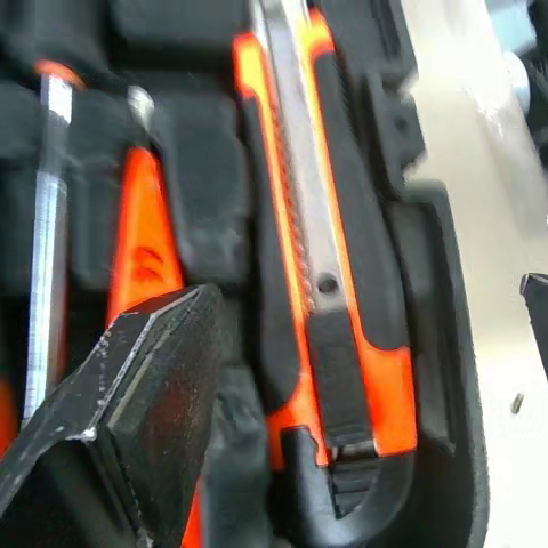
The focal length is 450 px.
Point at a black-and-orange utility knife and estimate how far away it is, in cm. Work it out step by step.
Location: (333, 353)
Edges: (261, 276), (397, 265)
Span in the image = sqrt((397 - 261)**2 + (276 - 265)**2) = 136 px
Physical span ~ 3.6 cm
Distance from the camera = focal length * physical span / span in the image = 450 * 3.6 / 136 = 11.9 cm
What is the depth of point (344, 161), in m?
0.123
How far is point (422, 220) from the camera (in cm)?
12.4
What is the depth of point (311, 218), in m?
0.117
